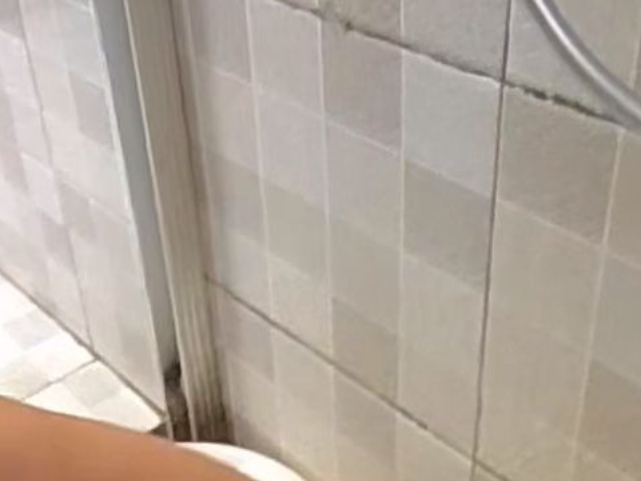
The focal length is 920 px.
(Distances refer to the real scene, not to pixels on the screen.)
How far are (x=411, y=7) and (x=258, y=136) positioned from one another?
8.30 inches

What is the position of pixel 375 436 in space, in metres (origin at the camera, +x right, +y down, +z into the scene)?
(0.045, 0.158, 0.749)

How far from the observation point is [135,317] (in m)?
1.098

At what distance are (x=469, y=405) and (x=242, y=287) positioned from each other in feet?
0.838

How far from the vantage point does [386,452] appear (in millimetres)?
746

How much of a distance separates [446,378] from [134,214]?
408mm

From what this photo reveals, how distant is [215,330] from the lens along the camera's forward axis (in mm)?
898

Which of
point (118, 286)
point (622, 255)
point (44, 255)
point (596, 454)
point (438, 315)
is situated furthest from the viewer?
point (44, 255)

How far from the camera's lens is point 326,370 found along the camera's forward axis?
0.769 meters

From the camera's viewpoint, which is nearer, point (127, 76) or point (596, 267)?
point (596, 267)

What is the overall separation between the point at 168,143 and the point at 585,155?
1.438ft

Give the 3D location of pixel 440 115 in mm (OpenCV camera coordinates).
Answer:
(72, -75, 544)

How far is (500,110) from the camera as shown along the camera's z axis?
1.672ft

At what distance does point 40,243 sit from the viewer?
119.4 centimetres

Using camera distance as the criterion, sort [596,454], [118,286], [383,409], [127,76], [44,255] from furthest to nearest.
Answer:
[44,255] > [118,286] > [127,76] > [383,409] > [596,454]

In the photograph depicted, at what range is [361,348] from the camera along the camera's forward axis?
0.717 metres

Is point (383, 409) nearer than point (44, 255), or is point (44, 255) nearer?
point (383, 409)

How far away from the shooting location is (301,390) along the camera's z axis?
2.679 ft

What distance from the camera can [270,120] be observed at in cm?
68.3

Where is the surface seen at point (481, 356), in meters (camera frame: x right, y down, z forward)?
(0.108, 0.077, 0.610)

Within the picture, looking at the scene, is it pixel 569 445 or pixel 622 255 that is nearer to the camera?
pixel 622 255

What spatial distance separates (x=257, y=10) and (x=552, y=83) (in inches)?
9.99

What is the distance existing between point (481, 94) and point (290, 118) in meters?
0.191
